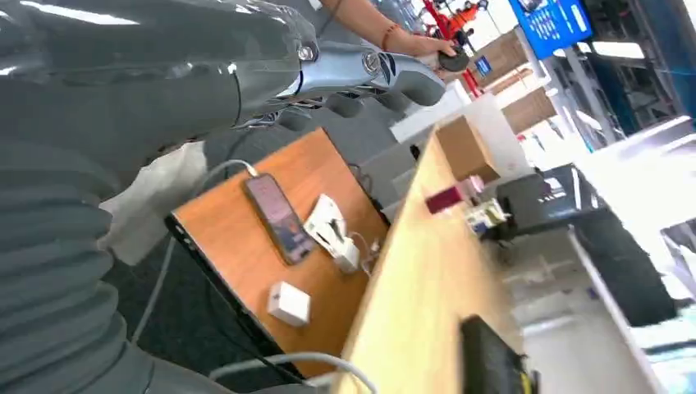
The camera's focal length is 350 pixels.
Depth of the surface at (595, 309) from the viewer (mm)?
931 millimetres
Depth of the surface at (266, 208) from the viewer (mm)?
534 millimetres
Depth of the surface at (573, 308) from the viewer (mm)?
972 millimetres
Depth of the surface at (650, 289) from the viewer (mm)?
805 millimetres
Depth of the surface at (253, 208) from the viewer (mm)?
526 millimetres
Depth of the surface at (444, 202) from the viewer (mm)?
862 millimetres
